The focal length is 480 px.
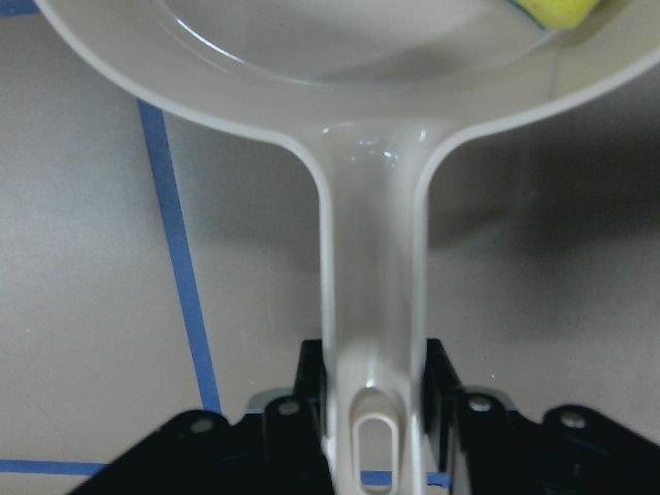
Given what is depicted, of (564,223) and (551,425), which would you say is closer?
(551,425)

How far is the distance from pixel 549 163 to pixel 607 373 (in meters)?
0.102

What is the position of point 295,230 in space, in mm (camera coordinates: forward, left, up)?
(207, 18, 7)

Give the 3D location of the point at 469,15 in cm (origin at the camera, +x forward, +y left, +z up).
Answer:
(16.6, -4.5, 7.9)

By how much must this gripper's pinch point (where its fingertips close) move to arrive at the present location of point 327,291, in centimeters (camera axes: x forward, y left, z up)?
(-0.3, 1.5, 2.4)

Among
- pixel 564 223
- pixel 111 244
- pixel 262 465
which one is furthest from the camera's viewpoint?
pixel 111 244

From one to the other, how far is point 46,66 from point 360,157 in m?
0.136

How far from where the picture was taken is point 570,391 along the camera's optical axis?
0.728 ft

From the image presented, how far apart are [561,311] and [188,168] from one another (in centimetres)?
17.1

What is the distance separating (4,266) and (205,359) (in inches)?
4.12

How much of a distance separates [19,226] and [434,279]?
0.622 ft

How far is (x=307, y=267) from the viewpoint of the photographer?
0.212m

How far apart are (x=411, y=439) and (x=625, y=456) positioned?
2.97 inches

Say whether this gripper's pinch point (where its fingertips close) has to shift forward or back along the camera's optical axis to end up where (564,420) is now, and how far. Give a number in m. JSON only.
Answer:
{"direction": "back", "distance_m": 0.056}

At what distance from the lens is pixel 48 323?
23.7 centimetres

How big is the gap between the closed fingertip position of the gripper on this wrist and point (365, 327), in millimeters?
12

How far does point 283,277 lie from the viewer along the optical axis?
0.215m

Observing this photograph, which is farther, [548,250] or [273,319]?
[273,319]

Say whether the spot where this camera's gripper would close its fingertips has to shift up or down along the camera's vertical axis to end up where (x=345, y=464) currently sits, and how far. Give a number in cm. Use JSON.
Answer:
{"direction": "down", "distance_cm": 3.3}

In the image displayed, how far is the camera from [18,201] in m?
0.215

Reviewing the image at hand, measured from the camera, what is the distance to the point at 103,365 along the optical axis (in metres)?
0.243

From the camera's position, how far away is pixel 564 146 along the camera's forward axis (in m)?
0.185

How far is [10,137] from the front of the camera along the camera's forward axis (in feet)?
0.672

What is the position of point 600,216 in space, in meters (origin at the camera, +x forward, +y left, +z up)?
(0.192, -0.105, 0.012)

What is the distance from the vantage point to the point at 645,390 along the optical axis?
218mm

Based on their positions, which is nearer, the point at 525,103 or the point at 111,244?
the point at 525,103

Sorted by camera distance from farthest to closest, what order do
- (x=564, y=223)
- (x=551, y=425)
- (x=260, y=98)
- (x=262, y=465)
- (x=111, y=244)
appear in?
(x=111, y=244) → (x=564, y=223) → (x=260, y=98) → (x=551, y=425) → (x=262, y=465)
